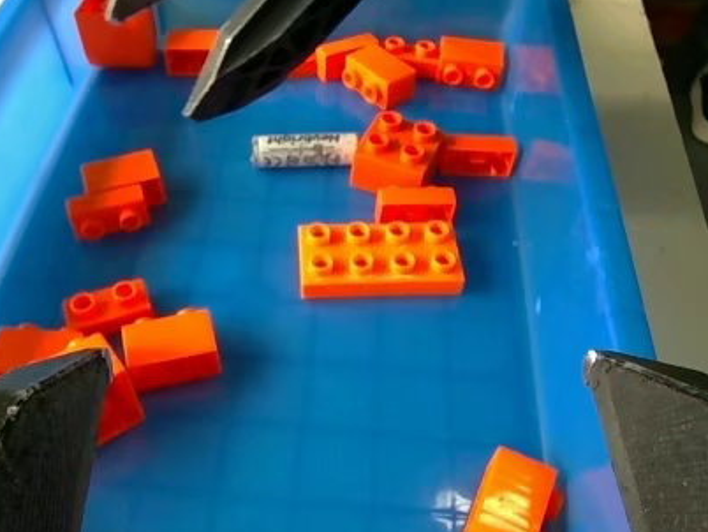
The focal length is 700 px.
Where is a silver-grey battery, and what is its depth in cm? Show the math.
Position in the image: (309, 148)
Edges: (252, 149), (354, 149)
Span in the image = 354 - 252 = 102 px
True span ≈ 4.1 cm
Distance = focal length × true span / span in the image = 700 × 4.1 / 102 = 28.1 cm
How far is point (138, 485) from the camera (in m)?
0.207
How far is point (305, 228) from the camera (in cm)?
25.5
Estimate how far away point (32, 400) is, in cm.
7.3
